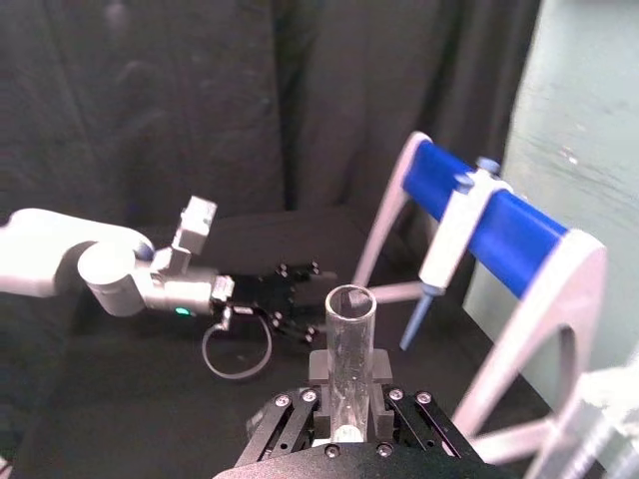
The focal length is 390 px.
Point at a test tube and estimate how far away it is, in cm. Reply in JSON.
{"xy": [351, 304], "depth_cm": 13.8}
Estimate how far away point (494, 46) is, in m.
0.759
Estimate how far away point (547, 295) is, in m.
0.301
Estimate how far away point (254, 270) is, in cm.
71.4
